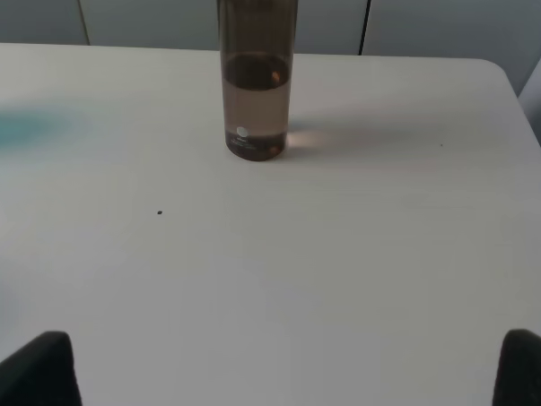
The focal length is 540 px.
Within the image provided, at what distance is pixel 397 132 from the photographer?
0.58 meters

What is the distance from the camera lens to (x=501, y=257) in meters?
0.45

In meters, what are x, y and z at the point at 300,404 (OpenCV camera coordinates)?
(0.019, 0.128, 0.348)

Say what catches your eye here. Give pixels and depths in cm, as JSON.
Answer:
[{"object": "bottle", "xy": [257, 91], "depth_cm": 46.9}]

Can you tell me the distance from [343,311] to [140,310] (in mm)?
148

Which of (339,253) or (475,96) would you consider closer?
(339,253)

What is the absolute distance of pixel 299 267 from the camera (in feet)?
1.42

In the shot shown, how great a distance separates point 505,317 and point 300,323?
0.496 feet

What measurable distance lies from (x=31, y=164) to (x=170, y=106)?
158mm

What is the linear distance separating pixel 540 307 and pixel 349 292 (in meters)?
0.14

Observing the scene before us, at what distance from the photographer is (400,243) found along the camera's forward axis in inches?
17.97

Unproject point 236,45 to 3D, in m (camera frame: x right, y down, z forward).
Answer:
(-0.027, -0.126, 0.439)

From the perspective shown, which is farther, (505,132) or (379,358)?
(505,132)

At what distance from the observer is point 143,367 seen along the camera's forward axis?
0.36m

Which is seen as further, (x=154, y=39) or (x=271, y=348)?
(x=154, y=39)

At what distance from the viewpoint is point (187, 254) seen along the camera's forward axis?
439mm

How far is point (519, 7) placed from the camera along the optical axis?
759 millimetres

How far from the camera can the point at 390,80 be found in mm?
656
